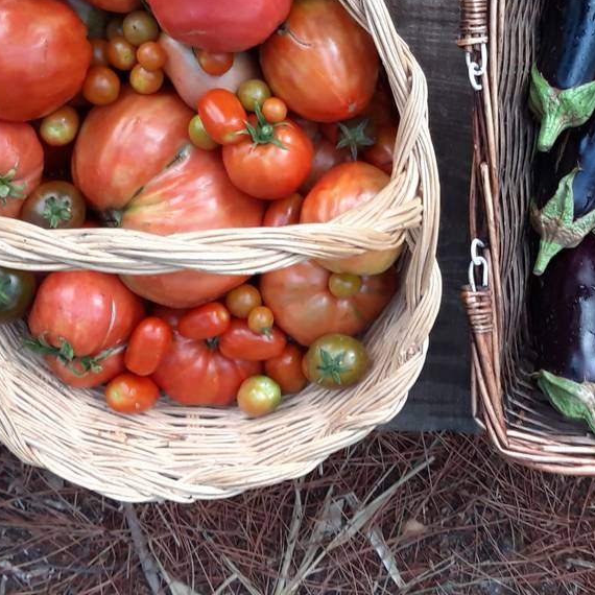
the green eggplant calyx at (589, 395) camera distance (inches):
29
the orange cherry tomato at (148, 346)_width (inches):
1
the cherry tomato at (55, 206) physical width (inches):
2
